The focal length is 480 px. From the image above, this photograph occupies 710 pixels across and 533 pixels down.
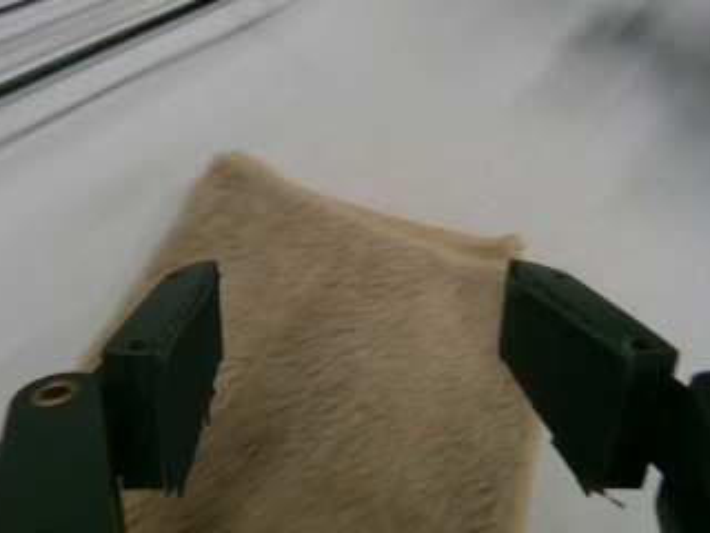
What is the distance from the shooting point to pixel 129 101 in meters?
0.20

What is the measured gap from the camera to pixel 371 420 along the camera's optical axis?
5.59 inches

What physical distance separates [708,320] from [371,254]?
0.14 m

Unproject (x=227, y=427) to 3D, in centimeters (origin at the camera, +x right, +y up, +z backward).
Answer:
(-3.7, -4.6, -13.5)

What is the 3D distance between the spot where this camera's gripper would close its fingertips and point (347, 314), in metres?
0.04

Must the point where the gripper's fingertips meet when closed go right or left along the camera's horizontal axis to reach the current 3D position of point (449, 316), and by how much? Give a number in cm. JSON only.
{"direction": "right", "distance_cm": 3.2}

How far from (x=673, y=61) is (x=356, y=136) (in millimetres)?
208

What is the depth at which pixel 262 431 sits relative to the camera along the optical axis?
0.443 feet

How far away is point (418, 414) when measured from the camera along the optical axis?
146mm

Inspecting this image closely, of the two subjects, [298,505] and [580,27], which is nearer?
[298,505]

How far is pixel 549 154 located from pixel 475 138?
3.5 centimetres

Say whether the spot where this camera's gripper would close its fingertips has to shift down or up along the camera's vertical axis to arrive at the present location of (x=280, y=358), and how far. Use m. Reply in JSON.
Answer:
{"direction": "down", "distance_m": 0.021}

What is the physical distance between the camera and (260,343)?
0.15 metres

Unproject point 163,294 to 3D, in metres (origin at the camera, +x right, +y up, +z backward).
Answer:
(-0.034, -0.005, -0.083)

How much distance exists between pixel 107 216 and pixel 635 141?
0.25 meters

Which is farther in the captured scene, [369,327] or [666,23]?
[666,23]

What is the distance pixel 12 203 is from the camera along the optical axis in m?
0.17

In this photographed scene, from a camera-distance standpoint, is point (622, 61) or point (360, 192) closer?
point (360, 192)

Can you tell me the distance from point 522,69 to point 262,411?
0.23 metres

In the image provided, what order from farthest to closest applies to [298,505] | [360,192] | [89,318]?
1. [360,192]
2. [89,318]
3. [298,505]

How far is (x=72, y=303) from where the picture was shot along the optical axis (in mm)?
154

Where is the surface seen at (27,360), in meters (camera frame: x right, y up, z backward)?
(-0.103, -0.030, -0.142)

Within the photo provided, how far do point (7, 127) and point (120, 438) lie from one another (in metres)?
0.18

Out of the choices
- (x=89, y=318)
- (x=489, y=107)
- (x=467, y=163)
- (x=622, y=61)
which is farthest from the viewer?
(x=622, y=61)

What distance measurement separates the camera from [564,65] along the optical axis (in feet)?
0.91

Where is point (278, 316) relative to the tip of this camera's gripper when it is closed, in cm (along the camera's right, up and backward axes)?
(-2.4, -0.8, -3.9)

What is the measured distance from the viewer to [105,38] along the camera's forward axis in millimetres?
221
